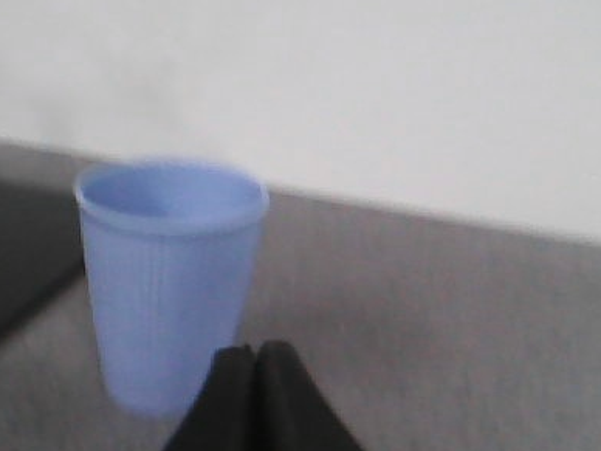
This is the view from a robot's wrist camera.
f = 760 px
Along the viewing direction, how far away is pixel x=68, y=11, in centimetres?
around 61.2 centimetres
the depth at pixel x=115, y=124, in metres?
around 0.643 metres
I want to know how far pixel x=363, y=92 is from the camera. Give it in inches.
around 23.0 inches
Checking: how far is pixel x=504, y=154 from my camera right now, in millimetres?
around 578 millimetres
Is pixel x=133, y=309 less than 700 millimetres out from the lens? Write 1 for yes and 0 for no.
1
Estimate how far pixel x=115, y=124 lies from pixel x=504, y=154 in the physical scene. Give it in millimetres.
around 321 millimetres
